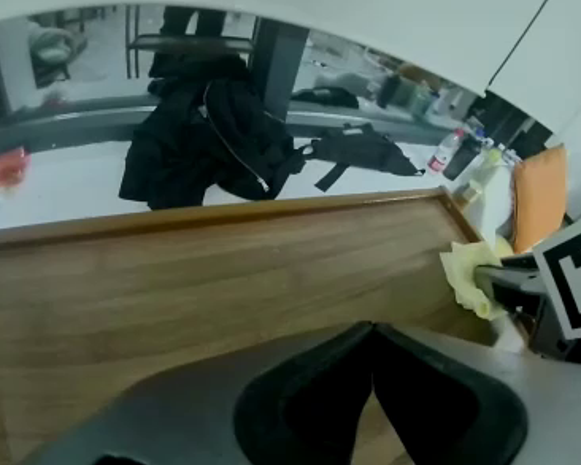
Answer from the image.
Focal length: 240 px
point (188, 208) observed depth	0.189 metres
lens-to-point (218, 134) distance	0.556 metres
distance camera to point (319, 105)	0.863 metres
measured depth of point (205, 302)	0.171 metres
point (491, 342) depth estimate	0.174 metres
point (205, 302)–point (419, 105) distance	1.487 metres
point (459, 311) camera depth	0.192 metres
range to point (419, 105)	1.143 metres
